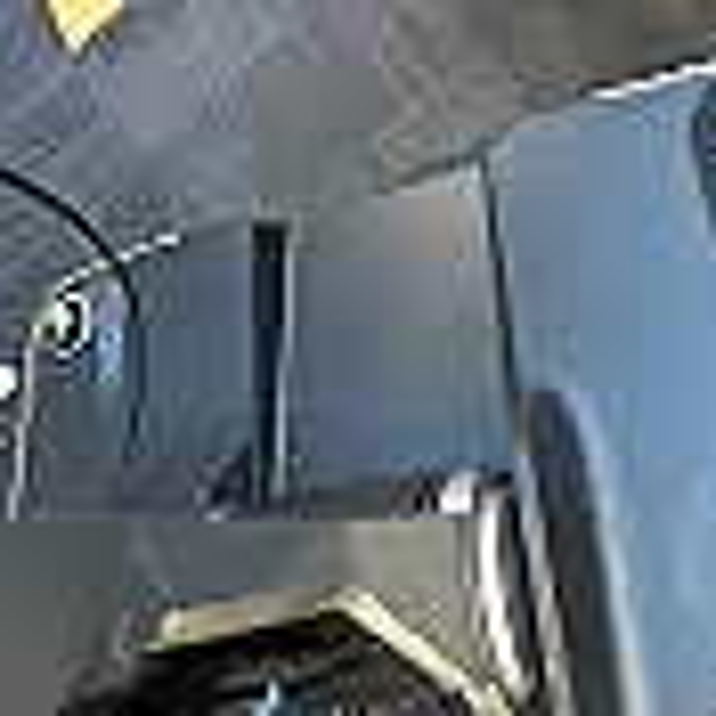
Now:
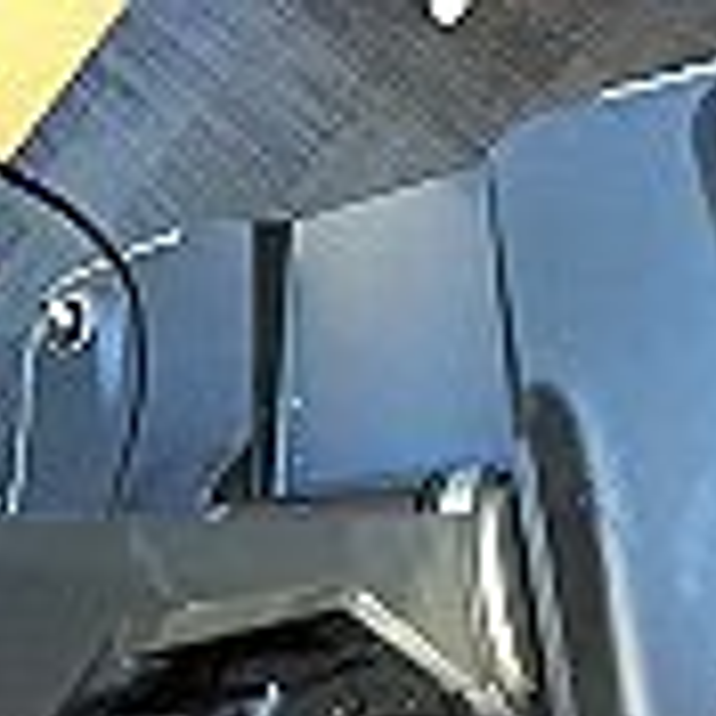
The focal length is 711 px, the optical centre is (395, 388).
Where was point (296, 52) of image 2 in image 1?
out of view
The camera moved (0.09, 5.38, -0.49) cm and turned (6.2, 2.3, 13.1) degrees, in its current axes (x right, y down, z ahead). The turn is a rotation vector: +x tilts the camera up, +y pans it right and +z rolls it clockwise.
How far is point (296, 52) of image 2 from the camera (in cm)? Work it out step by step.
In image 1: out of view, so can't triangulate
Depth ≈ 87.5 cm
